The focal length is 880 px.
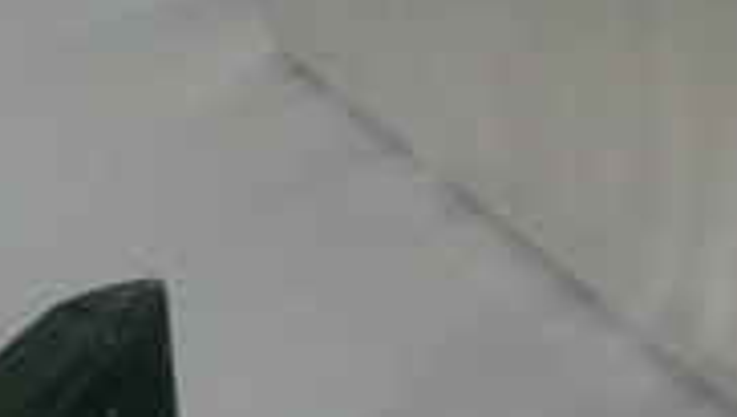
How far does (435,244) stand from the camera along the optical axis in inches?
8.74

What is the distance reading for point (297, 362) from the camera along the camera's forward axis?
19.8 centimetres

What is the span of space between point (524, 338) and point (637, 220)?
0.04 m

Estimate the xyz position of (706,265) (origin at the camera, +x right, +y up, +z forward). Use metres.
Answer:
(0.062, -0.010, 0.156)

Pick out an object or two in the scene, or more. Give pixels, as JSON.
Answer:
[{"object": "clear plastic container", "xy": [706, 54]}]

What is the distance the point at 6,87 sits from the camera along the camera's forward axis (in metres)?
0.30

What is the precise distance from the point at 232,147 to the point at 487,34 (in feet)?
0.35

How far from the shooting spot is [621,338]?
0.629ft

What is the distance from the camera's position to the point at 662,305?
17.4 centimetres

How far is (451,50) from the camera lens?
7.79 inches

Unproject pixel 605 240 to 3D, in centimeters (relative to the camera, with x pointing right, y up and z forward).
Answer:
(5.0, -0.7, 18.1)

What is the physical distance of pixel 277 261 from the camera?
22.5 cm

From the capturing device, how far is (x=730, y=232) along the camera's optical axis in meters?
0.15

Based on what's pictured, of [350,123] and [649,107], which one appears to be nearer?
[649,107]

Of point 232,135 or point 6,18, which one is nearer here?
point 232,135

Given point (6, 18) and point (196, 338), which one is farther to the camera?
point (6, 18)

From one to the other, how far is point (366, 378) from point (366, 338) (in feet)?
0.04

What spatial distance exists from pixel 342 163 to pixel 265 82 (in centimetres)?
5.3
